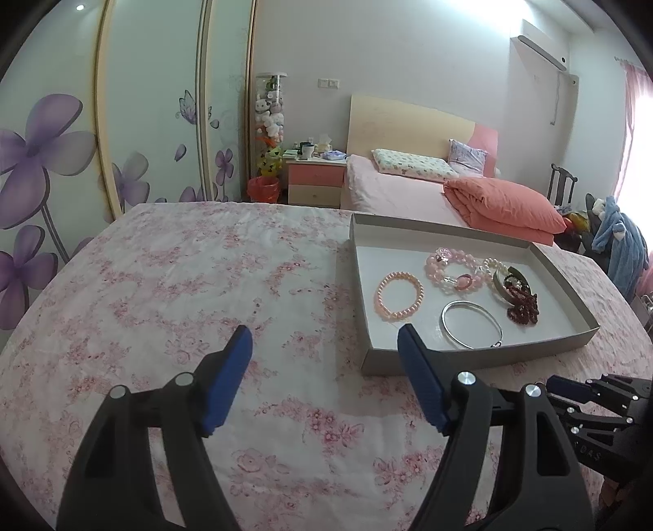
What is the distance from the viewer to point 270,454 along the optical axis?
11.9 centimetres

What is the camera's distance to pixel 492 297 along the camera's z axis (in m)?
0.249

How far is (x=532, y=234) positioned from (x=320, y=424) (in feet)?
4.876

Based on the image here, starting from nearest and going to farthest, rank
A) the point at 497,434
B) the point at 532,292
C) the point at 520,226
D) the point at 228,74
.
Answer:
the point at 497,434
the point at 532,292
the point at 520,226
the point at 228,74

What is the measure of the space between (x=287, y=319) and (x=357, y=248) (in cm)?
13.7

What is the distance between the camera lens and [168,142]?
2.980 feet

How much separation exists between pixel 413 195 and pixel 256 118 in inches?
54.00

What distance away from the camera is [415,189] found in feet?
4.825

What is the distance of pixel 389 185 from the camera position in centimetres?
147.2

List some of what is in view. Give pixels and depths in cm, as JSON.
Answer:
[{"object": "grey tray", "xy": [469, 360], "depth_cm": 16.0}]

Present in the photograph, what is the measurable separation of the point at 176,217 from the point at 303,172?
161.7cm

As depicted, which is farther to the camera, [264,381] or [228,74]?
[228,74]

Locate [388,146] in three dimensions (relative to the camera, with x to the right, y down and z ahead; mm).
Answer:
(542, -1035, 1935)

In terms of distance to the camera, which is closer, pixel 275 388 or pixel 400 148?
pixel 275 388

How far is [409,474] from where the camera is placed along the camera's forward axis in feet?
0.361

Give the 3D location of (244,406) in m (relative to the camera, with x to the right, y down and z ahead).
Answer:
(-0.055, 0.094, 0.144)

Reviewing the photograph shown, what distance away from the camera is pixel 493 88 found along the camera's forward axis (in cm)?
152.9

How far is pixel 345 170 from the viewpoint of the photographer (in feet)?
6.012
